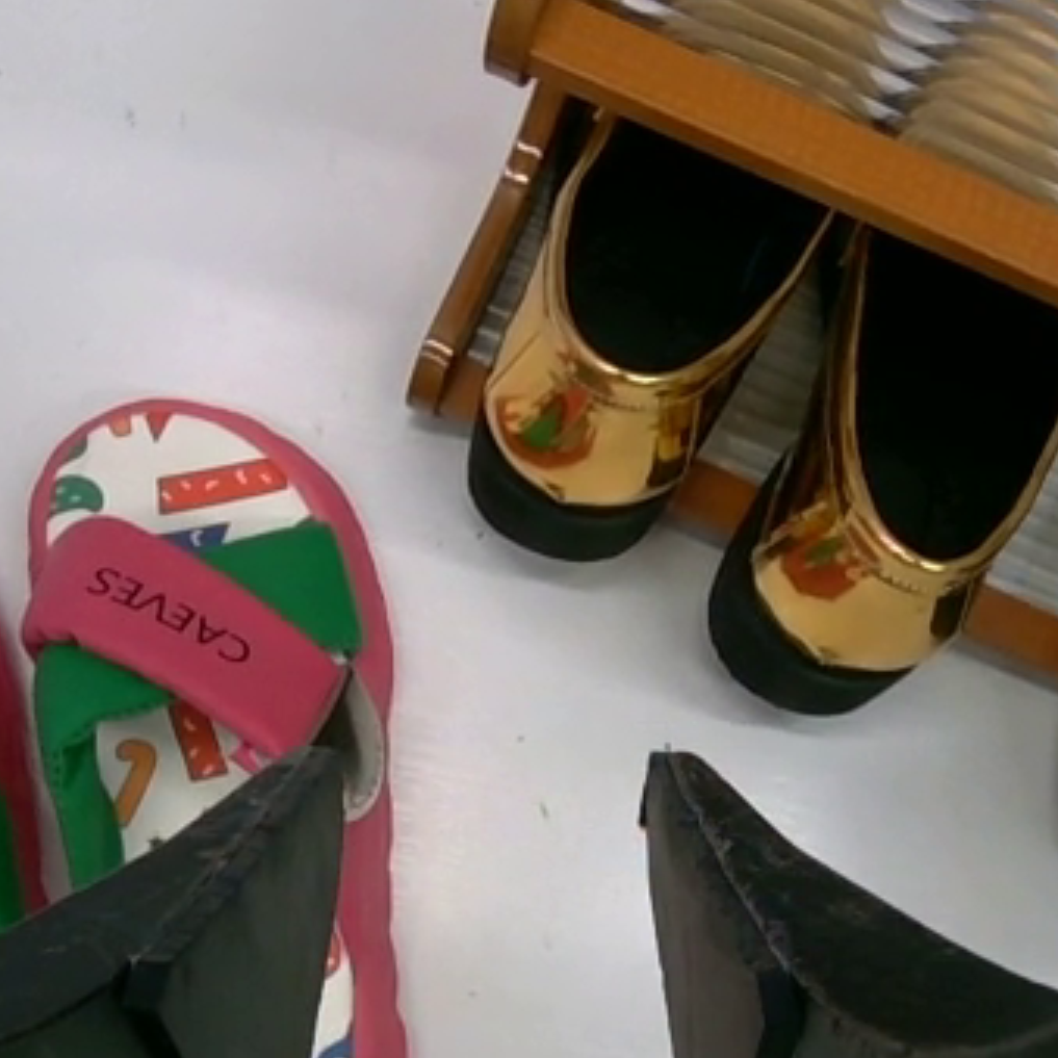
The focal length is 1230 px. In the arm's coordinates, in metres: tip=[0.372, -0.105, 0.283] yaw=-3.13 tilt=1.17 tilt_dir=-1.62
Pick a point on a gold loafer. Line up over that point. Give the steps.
Gold loafer: pixel (859, 557)
Going straight down, the gripper lands at: (410, 906)
Offset right in the picture ≈ 0.114 m
Offset up in the picture ≈ 0.086 m
Picture right, in the arm's axes = (cos(yaw), sin(yaw)) = (cos(-3.13), sin(-3.13)) = (-1.000, -0.012)
Picture up, in the arm's axes = (-sin(yaw), cos(yaw)) = (0.012, -1.000)
Move = offset right * picture right + offset up * picture up = 0.114 * (-1.000, -0.012) + 0.086 * (0.012, -1.000) = (-0.113, -0.087) m
New position = tip + move = (0.372, -0.105) + (-0.113, -0.087) = (0.259, -0.192) m
Distance to move = sqrt((-0.113)^2 + (-0.087)^2) = 0.143 m
Lined up to begin with (within 0.02 m)? 0.143 >= 0.02, so no
